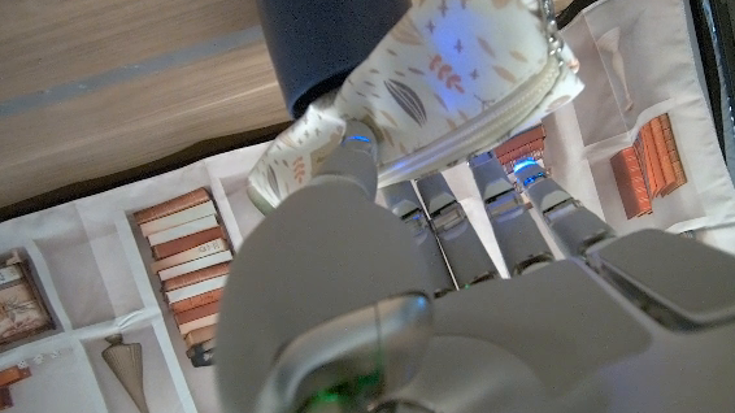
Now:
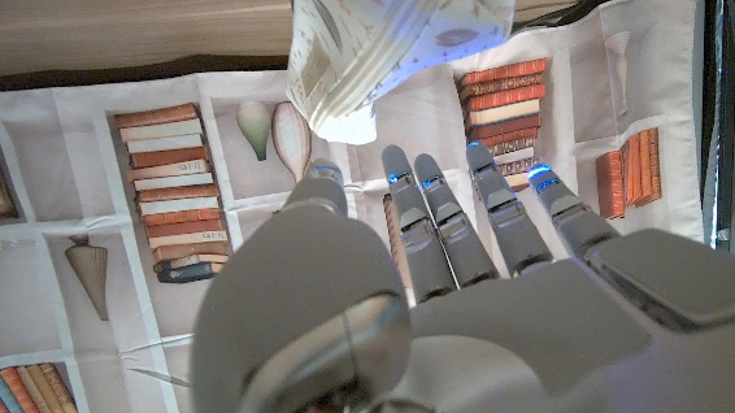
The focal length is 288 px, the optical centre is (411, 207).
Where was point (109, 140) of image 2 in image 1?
[131, 238]
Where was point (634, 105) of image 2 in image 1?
[638, 96]
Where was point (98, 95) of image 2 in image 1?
[116, 198]
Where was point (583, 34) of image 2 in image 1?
[572, 39]
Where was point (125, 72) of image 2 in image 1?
[138, 170]
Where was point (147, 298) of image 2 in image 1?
[184, 385]
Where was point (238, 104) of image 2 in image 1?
[246, 178]
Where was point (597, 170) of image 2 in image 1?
[614, 169]
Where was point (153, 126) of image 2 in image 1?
[170, 216]
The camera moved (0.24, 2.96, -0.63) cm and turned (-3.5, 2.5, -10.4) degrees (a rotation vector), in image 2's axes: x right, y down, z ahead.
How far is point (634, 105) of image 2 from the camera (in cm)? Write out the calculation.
In image 1: (638, 96)
Lens distortion: small, but non-square pixels can throw off triangulation
Depth ≈ 49.3 cm
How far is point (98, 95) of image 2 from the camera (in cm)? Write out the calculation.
In image 1: (116, 198)
Lens distortion: small, but non-square pixels can throw off triangulation
Depth ≈ 43.0 cm
